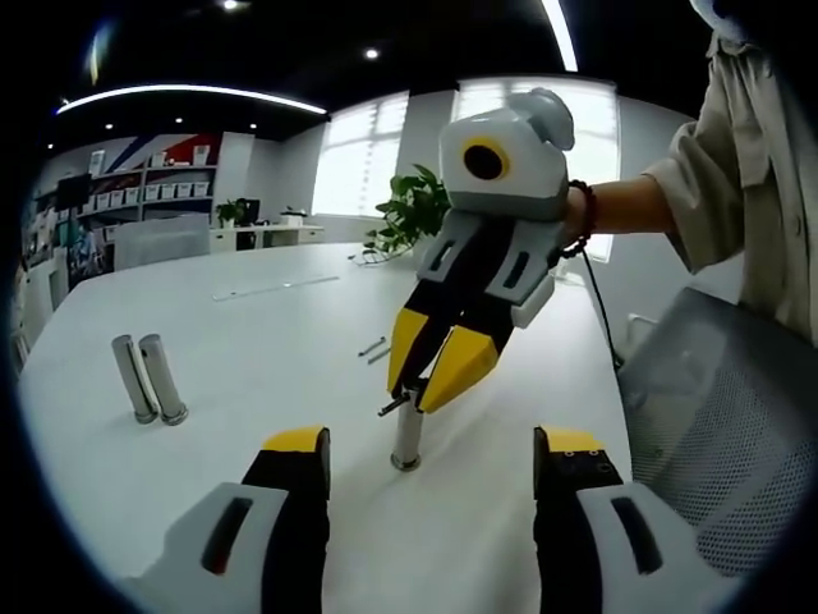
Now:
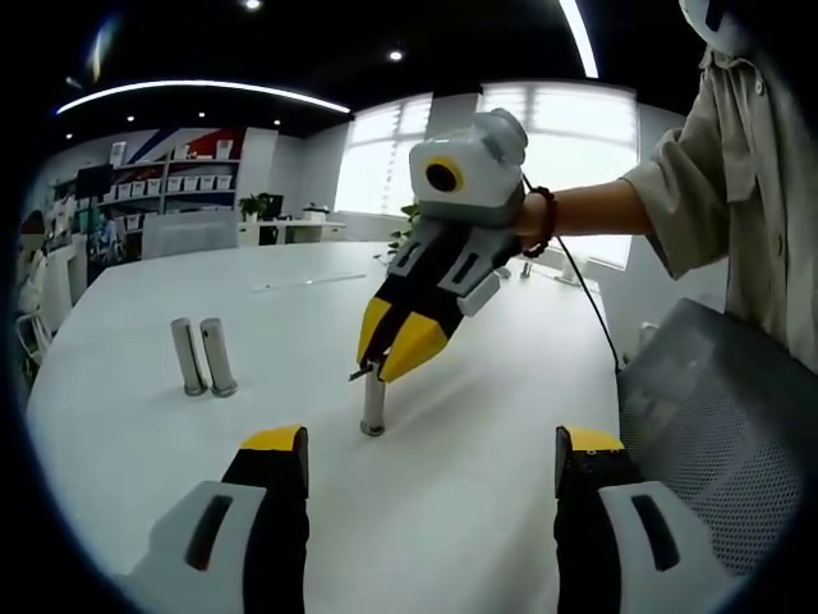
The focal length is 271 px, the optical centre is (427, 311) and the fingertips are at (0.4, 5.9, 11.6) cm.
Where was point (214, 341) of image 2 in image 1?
[155, 361]
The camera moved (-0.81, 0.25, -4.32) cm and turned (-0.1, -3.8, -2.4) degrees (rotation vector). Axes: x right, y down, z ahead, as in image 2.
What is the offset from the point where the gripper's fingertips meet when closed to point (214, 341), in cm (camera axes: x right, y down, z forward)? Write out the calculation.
Same point in image 1: (155, 361)
Lens distortion: too large to triangulate
Depth ≈ 16.4 cm
Right of the camera ≈ -16.9 cm
Down from the camera ≈ 2.3 cm
From the fingertips = (right, down, depth) - fingertips = (-16.9, 2.3, 16.4) - (0.4, 5.9, 11.6) = (-17.3, -3.6, 4.8) cm
Is that point where the fingertips would close? no
